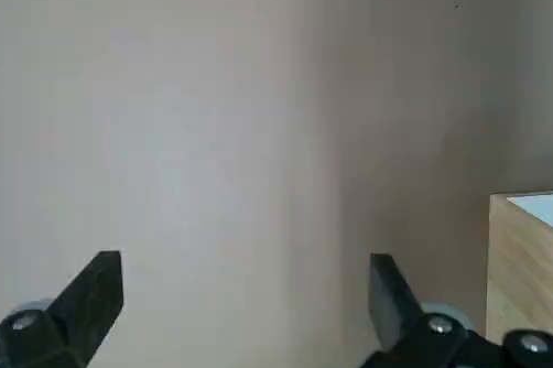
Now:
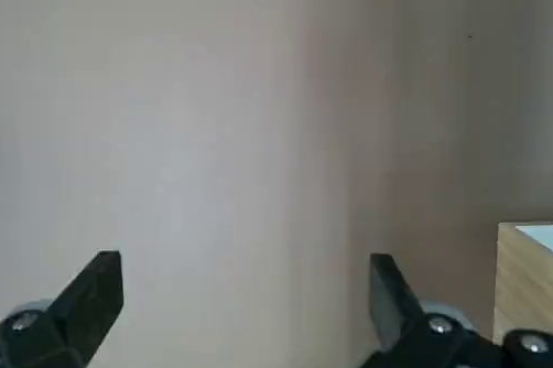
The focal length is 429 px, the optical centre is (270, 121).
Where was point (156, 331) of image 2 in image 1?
[151, 314]
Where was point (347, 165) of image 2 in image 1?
[335, 143]
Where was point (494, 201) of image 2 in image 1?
[485, 173]
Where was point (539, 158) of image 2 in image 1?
[530, 127]
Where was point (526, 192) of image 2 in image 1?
[517, 163]
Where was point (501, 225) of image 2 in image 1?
[493, 197]
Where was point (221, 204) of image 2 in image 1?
[209, 186]
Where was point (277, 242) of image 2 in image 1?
[267, 223]
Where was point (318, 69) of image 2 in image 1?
[302, 46]
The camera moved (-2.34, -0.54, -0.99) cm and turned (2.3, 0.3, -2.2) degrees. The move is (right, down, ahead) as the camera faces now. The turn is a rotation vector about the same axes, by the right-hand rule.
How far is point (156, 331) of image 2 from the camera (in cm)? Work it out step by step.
In image 1: (151, 314)
Lens distortion: small
Corrected for the turn = (151, 314) rotated by (-2.3, -0.3, 2.2) degrees = (138, 331)
Disparity in x = 138 − 156 = -18 px
Pixels from centre = 138 − 270 = -132 px
Depth = (focal length × move right − pixels from centre × move ahead) ÷ disparity = (429 × (-2.34) − (-132) × (-0.99)) ÷ (-18) = (-1003.86 − 130.68) ÷ (-18) = -1134.54 ÷ (-18) = 63.0 cm
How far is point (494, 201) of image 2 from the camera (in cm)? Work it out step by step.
In image 1: (485, 173)
Lens distortion: small
Corrected for the turn = (485, 173) rotated by (-2.3, -0.3, 2.2) degrees = (481, 199)
Disparity in x = 481 − 494 = -13 px
Pixels from centre = 481 − 270 = 211 px
Depth = (focal length × move right − pixels from centre × move ahead) ÷ disparity = (429 × (-2.34) − 211 × (-0.99)) ÷ (-13) = (-1003.86 − (-208.89)) ÷ (-13) = -794.97 ÷ (-13) = 61.2 cm
